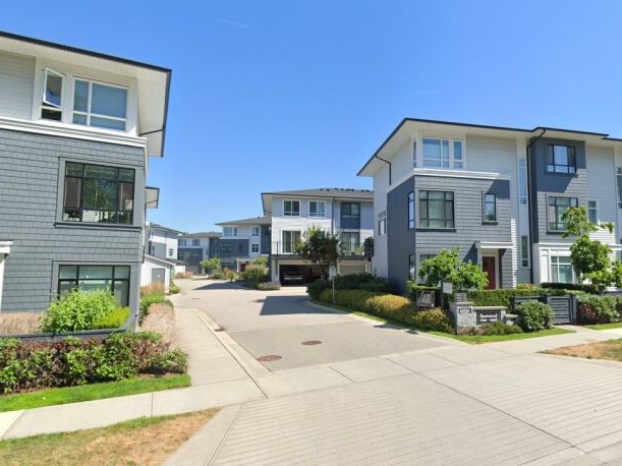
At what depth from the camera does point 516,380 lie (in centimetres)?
734

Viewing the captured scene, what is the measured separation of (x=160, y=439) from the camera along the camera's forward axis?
17.6ft

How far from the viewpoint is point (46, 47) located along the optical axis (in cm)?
1252

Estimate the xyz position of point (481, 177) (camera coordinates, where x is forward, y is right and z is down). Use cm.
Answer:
(1983, 918, -298)

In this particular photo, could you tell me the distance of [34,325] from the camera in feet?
36.5

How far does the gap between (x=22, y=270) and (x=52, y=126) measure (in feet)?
15.1

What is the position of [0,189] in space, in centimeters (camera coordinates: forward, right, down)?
(1250, -939, -132)

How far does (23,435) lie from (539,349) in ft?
36.5

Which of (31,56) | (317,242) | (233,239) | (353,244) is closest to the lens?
(31,56)

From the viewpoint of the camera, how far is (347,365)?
9.10 meters

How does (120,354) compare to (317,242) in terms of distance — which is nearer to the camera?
(120,354)

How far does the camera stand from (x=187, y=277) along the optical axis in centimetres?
6437

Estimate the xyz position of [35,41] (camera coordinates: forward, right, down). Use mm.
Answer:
(12330, -8286, -5809)

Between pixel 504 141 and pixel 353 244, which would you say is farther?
pixel 353 244

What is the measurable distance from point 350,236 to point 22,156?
30537mm

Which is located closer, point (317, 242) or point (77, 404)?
point (77, 404)

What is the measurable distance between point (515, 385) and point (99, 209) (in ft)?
43.2

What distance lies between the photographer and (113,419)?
20.2 feet

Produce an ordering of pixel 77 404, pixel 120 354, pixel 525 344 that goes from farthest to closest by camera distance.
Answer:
1. pixel 525 344
2. pixel 120 354
3. pixel 77 404

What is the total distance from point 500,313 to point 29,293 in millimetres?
15142

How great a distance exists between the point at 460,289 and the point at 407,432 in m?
9.51

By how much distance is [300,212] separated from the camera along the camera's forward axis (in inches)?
1547

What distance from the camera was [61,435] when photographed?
557cm
